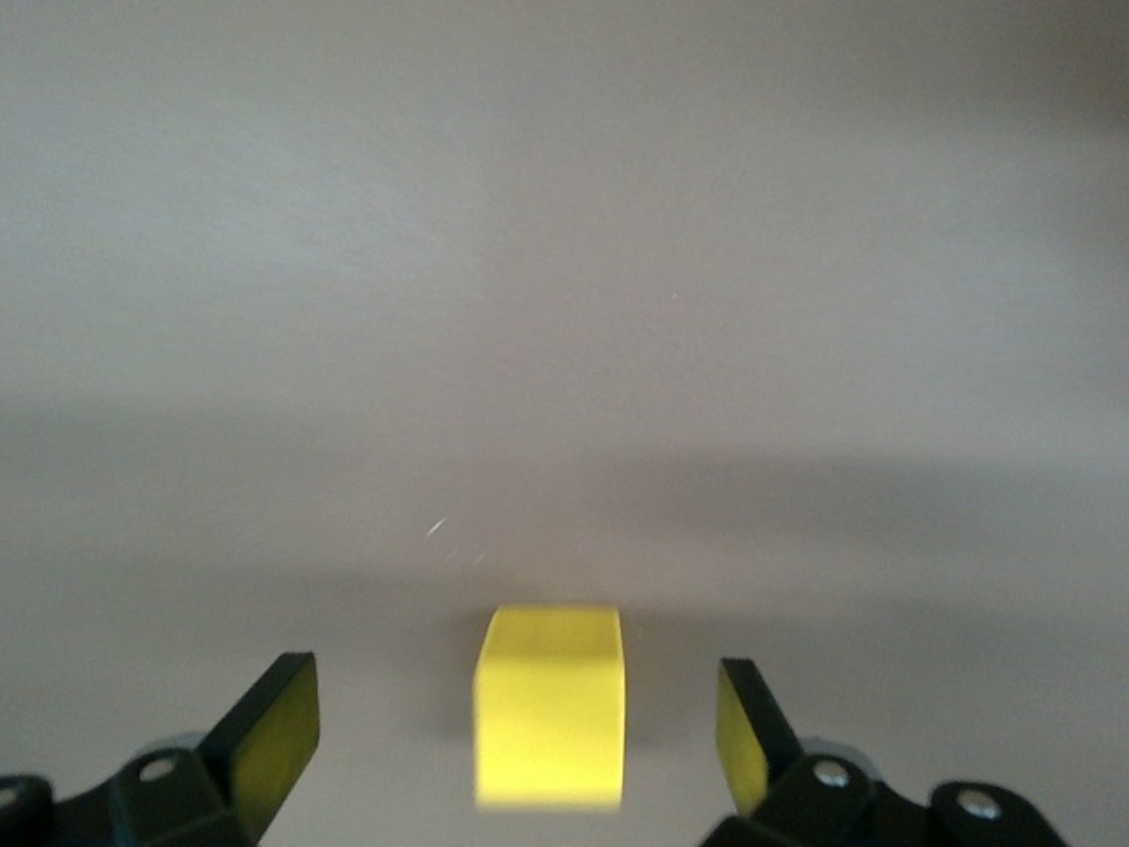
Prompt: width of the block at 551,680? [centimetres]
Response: 4.9 cm.

